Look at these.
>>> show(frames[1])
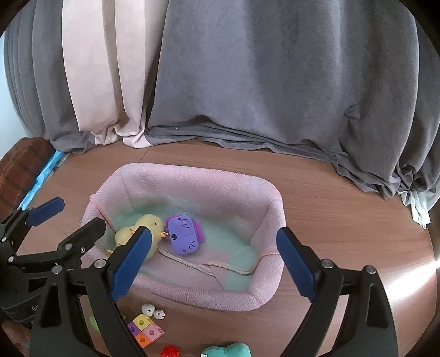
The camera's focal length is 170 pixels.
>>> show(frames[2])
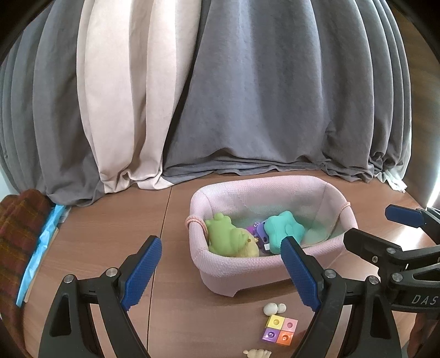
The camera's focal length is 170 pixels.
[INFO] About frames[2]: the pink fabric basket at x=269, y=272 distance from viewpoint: 16.5 centimetres.
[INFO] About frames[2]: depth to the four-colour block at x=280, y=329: 15.4 centimetres.
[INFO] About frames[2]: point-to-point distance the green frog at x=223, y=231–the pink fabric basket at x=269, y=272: 7.5 centimetres.
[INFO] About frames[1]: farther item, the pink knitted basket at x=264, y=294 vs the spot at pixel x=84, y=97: The spot at pixel x=84, y=97.
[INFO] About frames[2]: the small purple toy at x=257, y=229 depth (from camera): 26.2 centimetres.
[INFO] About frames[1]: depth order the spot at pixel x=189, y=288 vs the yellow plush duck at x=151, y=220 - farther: The yellow plush duck at x=151, y=220.
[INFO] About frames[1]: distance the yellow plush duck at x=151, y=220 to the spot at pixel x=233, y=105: 30.2 centimetres.
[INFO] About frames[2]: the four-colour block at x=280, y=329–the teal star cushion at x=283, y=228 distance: 14.9 centimetres.
